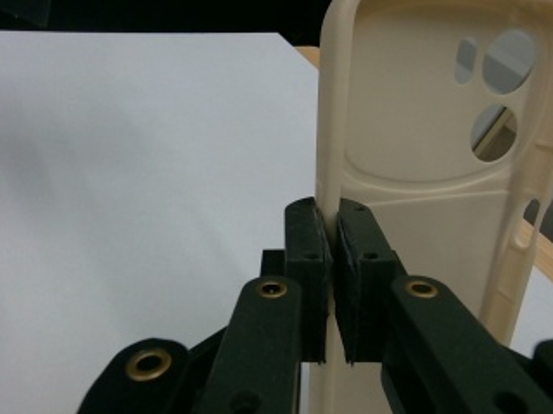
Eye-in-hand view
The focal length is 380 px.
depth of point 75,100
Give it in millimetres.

About 351 millimetres from the camera.

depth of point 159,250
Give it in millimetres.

About 263 millimetres from the camera.

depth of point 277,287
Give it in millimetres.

About 73 millimetres from the camera.

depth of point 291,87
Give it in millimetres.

About 472 millimetres from the camera.

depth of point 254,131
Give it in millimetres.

About 388 millimetres from the camera.

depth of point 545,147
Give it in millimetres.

About 118 millimetres from the camera.

